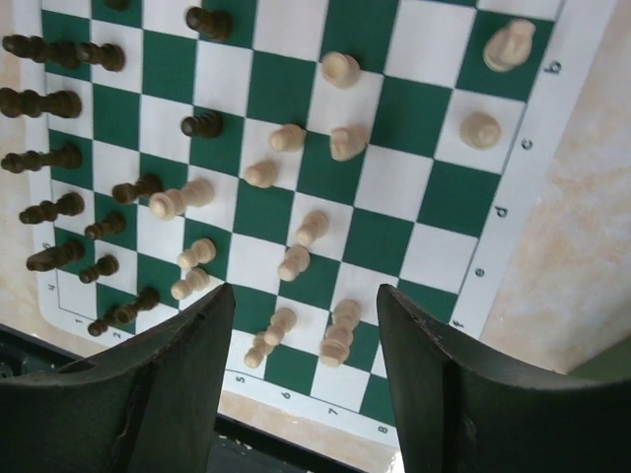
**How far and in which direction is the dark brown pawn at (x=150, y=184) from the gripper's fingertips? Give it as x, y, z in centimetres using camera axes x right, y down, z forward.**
(-10.4, -5.6, 10.2)

